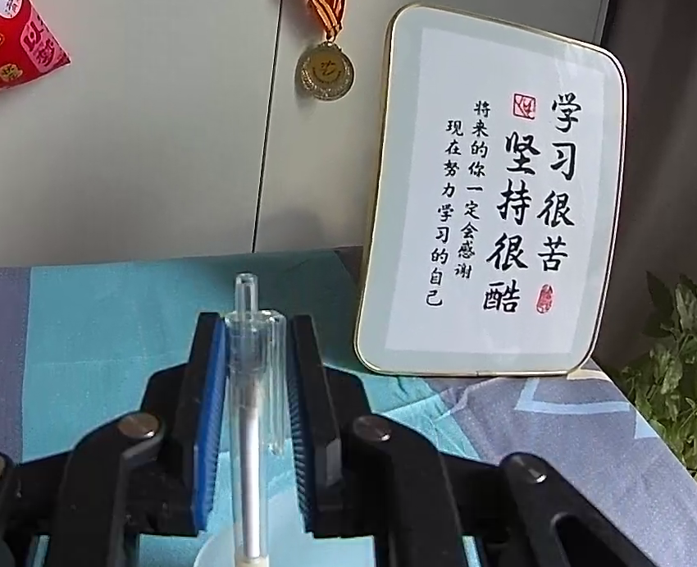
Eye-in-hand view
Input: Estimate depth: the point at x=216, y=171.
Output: 57.2 centimeters
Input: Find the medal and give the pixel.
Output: x=325, y=70
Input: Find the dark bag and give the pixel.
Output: no dark bag visible
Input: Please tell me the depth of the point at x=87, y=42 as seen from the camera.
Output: 41.8 centimeters
